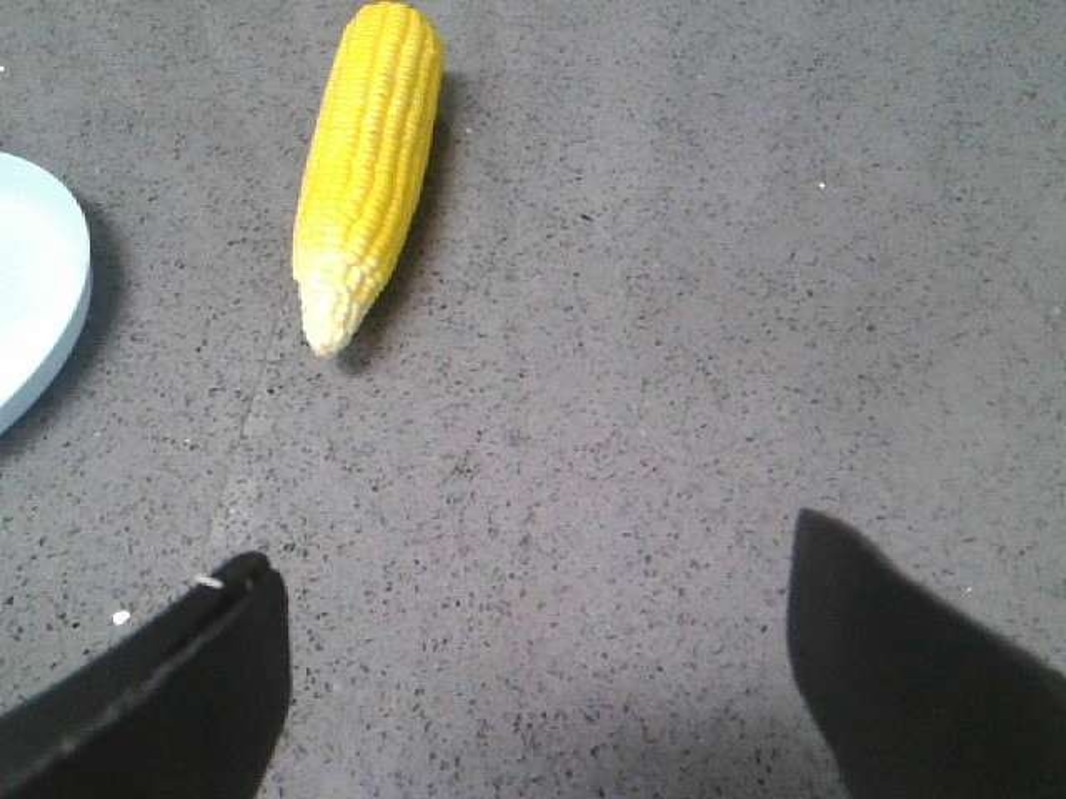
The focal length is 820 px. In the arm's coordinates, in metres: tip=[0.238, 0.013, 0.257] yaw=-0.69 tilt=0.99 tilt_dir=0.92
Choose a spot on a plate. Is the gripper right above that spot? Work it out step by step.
Plate: pixel (45, 282)
Where the gripper would land: (578, 797)
Offset right in the image ≈ -0.211 m
Offset up in the image ≈ 0.193 m
Image right, in the arm's axes = (cos(yaw), sin(yaw)) = (cos(-0.69), sin(-0.69)) = (0.771, -0.637)
Image up, in the arm's axes = (-sin(yaw), cos(yaw)) = (0.637, 0.771)
Move = offset right × image right + offset up × image up = -0.211 × (0.771, -0.637) + 0.193 × (0.637, 0.771) = (-0.040, 0.283) m
New position = tip + move = (0.238, 0.013) + (-0.040, 0.283) = (0.198, 0.296) m
Distance to move = √((-0.040)² + 0.283²) = 0.286 m
Lined up (within 0.02 m)? 0.286 ≥ 0.02, so no
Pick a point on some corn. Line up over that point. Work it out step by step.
Corn: pixel (368, 157)
Where the gripper would land: (578, 797)
Offset right in the image ≈ -0.072 m
Offset up in the image ≈ 0.221 m
Image right, in the arm's axes = (cos(yaw), sin(yaw)) = (cos(-0.69), sin(-0.69)) = (0.771, -0.637)
Image up, in the arm's axes = (-sin(yaw), cos(yaw)) = (0.637, 0.771)
Move = offset right × image right + offset up × image up = -0.072 × (0.771, -0.637) + 0.221 × (0.637, 0.771) = (0.085, 0.216) m
New position = tip + move = (0.238, 0.013) + (0.085, 0.216) = (0.323, 0.229) m
Distance to move = √(0.085² + 0.216²) = 0.232 m
Lined up before moving (within 0.02 m)? 0.232 ≥ 0.02, so no
